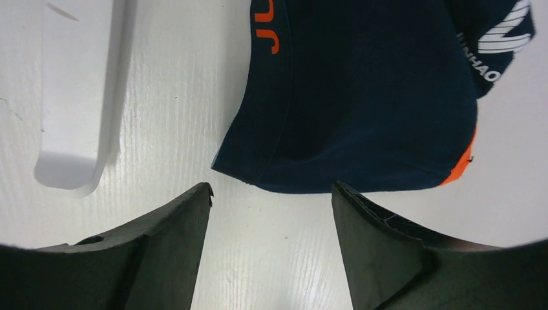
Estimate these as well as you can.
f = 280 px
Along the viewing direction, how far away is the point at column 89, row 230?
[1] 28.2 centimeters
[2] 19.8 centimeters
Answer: 2
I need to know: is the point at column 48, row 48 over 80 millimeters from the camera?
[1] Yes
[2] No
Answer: 1
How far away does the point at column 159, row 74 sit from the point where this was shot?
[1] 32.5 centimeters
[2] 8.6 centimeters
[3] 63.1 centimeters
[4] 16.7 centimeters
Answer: 4
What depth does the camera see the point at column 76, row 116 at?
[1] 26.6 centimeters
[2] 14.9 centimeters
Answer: 2
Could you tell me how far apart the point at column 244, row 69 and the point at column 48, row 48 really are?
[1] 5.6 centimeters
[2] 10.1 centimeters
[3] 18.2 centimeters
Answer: 2
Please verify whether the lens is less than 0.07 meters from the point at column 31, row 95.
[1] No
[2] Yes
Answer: 1
